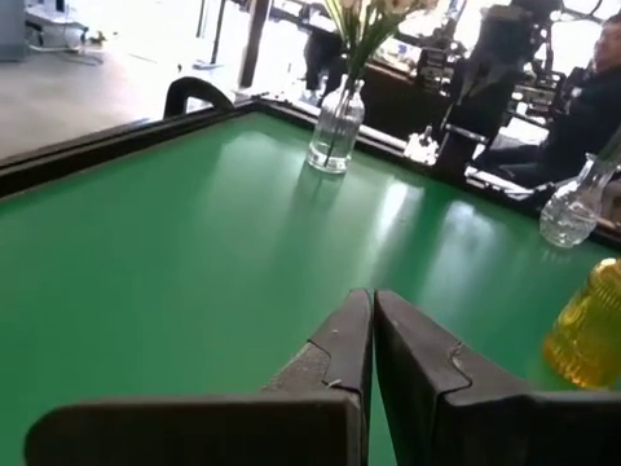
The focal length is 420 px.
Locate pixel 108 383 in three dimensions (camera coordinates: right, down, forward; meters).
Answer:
(-0.109, 0.081, 0.229)

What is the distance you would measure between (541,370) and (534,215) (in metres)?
0.41

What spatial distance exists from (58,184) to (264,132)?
342 mm

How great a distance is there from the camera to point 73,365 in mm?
233

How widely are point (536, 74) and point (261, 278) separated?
43.1 centimetres

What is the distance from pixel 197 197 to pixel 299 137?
0.980 ft

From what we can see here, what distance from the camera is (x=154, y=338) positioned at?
0.27 m

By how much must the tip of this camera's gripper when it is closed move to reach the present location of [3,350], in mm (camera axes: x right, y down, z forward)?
(-180, 43, 121)

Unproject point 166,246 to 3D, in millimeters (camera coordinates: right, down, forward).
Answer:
(-118, 11, 352)

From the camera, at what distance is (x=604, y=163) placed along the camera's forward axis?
0.53 m

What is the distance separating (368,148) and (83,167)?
0.46 metres

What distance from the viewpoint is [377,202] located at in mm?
558

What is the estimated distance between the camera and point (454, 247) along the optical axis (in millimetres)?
508

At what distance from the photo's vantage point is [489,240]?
558 mm

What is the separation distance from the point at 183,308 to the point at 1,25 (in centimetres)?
365.0

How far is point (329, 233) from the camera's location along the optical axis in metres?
0.45

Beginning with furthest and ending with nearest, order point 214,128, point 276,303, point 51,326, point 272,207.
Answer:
point 214,128
point 272,207
point 276,303
point 51,326

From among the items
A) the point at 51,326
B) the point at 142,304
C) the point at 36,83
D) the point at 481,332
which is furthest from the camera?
the point at 36,83

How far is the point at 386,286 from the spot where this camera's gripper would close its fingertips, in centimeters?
29.3

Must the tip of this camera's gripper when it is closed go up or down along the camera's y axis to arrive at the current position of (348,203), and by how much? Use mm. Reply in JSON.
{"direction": "up", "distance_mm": 57}

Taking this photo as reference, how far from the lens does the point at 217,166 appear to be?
518 millimetres

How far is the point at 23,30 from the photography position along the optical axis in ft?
10.33

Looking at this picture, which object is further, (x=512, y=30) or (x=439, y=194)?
(x=439, y=194)

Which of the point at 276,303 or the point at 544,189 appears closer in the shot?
the point at 276,303

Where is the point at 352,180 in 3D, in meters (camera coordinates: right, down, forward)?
(0.061, -0.075, 0.603)

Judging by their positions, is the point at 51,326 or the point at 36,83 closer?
the point at 51,326

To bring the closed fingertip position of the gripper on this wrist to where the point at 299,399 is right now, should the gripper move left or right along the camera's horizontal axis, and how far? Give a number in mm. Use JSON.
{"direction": "left", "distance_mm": 17}
